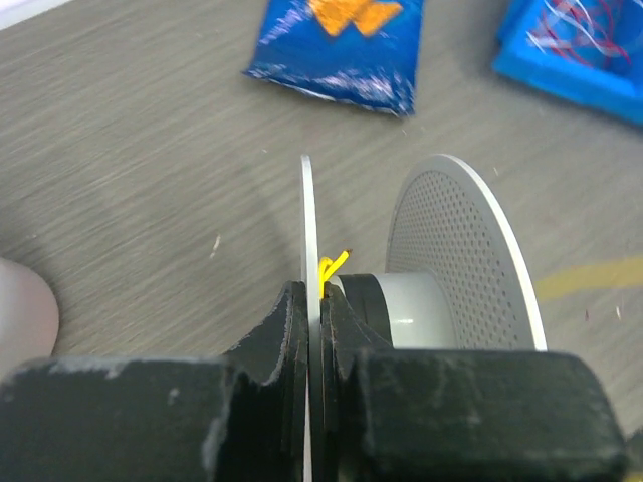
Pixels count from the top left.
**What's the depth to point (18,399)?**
About 0.032 m.

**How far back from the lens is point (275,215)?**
About 0.402 m.

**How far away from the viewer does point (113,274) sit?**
About 0.379 m.

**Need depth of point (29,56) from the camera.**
About 0.417 m.

